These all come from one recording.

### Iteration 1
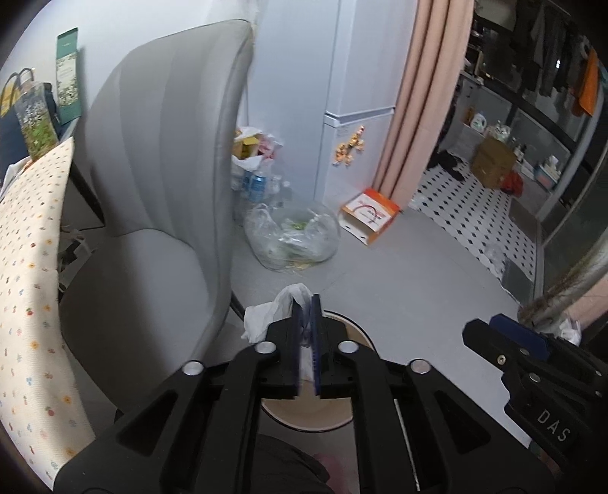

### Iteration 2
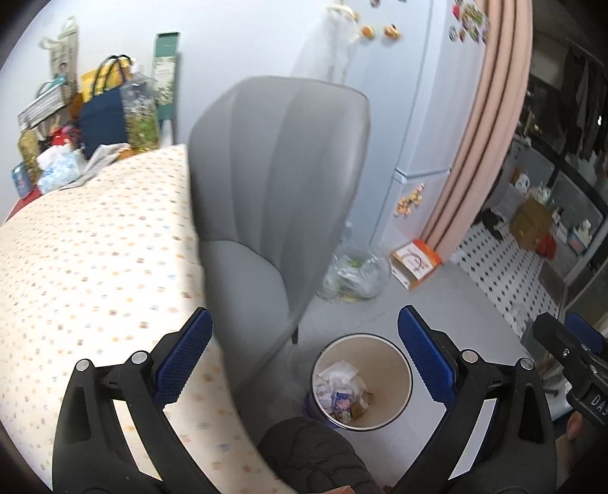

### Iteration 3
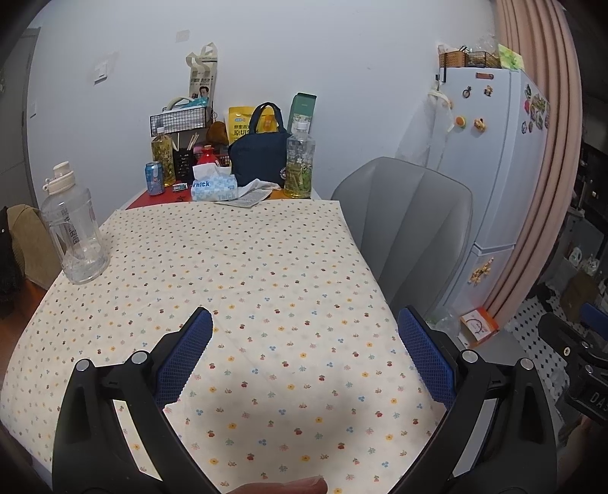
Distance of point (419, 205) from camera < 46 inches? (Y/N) Y
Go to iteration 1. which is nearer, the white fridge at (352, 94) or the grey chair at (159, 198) grey chair
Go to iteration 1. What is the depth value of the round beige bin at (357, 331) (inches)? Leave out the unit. 17.0
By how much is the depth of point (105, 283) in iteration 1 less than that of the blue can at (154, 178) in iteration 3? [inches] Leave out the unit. 10.3
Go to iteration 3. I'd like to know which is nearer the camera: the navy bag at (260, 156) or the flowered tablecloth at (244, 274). flowered tablecloth
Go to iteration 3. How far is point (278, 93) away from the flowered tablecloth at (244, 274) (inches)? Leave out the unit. 34.7
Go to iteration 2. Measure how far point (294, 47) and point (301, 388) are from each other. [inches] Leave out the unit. 55.7
